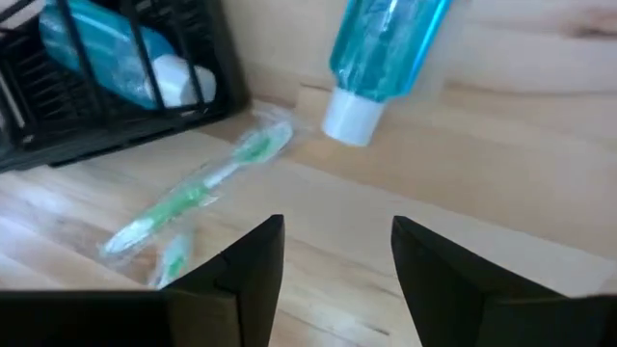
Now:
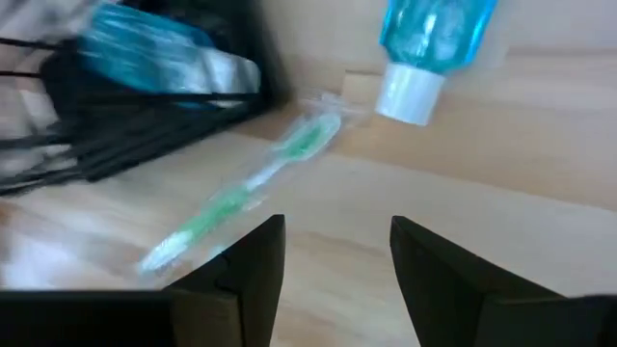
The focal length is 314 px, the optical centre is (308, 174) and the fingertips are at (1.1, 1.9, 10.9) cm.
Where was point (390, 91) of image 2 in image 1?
[334, 115]
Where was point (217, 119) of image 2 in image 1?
[178, 120]
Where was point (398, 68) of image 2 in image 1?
[342, 94]
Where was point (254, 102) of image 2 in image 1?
[211, 108]
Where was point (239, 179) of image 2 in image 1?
[198, 176]
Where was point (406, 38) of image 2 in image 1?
[351, 66]
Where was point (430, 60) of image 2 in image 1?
[372, 88]
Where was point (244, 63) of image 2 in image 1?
[202, 71]
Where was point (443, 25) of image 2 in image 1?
[385, 58]
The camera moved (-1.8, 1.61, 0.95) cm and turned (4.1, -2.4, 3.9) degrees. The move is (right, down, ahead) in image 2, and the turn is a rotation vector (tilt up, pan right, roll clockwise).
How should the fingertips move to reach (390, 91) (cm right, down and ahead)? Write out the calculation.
Same point in image 1: (334, 115)
Lens distortion: small
With the camera's turn undone = (334, 115) rotated by (-4.1, 2.4, -3.9) degrees = (344, 136)
Disparity in x = 344 − 390 = -46 px
Pixels from centre = 344 − 308 = 36 px
Depth = (focal length × move right − pixels from centre × move ahead) ÷ disparity = (314 × (-1.8) − 36 × 0.95) ÷ (-46) = (-565.2 − 34.2) ÷ (-46) = -599.4 ÷ (-46) = 13.0 cm
Right of the camera = (x − centre x) × depth ÷ focal length = (390 − 308) × 13.0 ÷ 314 = 3.4 cm
Down from the camera = (y − centre y) × depth ÷ focal length = (91 − 174) × 13.0 ÷ 314 = -3.4 cm
From the fingertips = (right, down, depth) − fingertips = (3.4, -3.4, 13.0) − (1.1, 1.9, 10.9) = (2.3, -5.3, 2.1) cm
Between the fingers? no
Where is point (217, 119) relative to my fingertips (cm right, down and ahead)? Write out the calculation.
Same point in image 1: (178, 120)
Lens distortion: small
With the camera's turn undone = (178, 120) rotated by (-4.1, 2.4, -3.9) degrees = (192, 152)
Disparity in y = 152 − 119 = 33 px
Pixels from centre = 152 − 174 = -22 px
Depth = (focal length × move down − pixels from centre × move ahead) ÷ disparity = (314 × 1.61 − (-22) × 0.95) ÷ 33 = (505.54 − (-20.9)) ÷ 33 = 526.44 ÷ 33 = 16.0 cm
Right of the camera = (x − centre x) × depth ÷ focal length = (217 − 308) × 16.0 ÷ 314 = -4.6 cm
Down from the camera = (y − centre y) × depth ÷ focal length = (119 − 174) × 16.0 ÷ 314 = -2.8 cm
From the fingertips = (right, down, depth) − fingertips = (-4.6, -2.8, 16.0) − (1.1, 1.9, 10.9) = (-5.7, -4.7, 5.1) cm
Between the fingers? no
